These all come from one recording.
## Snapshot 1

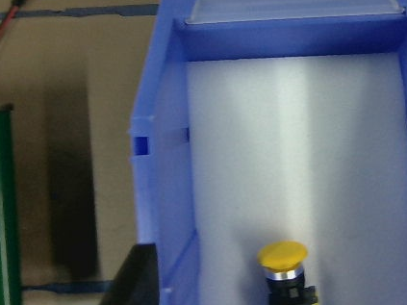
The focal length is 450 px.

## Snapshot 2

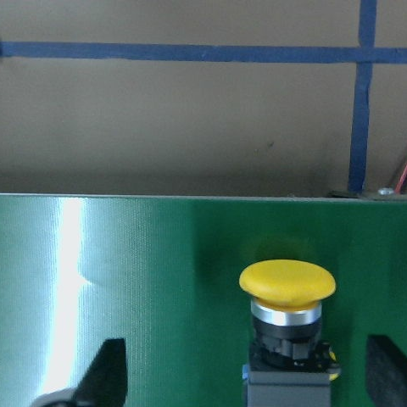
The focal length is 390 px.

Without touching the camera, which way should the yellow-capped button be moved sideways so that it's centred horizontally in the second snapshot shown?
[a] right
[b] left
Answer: [b]
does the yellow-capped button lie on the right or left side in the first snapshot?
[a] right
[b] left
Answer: [a]
